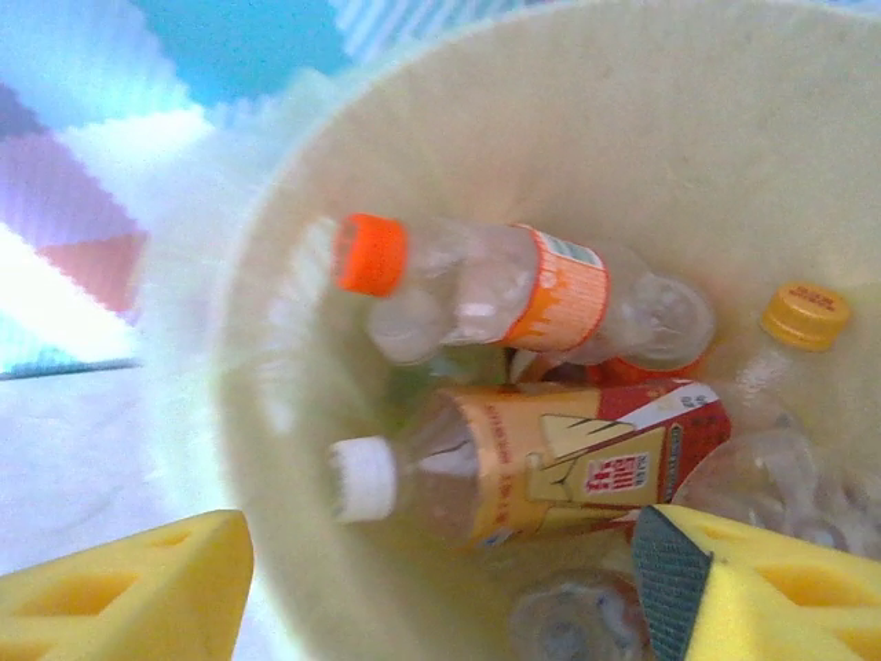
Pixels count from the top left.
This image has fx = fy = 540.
How far apart are the jaw tips and the bin at pixel (702,134)? Use millimetres. Roughly is fine.
Answer:
222
Quick check: fingertips to the bottle at pixel (454,282), along the approach axis, how far? Use millimetres. Roughly is fine.
Answer:
147
Estimate the left/right move needed to align the gripper with the bottle at pixel (454,282). Use millimetres. Roughly is fine. Positive means right.
Answer:
+7
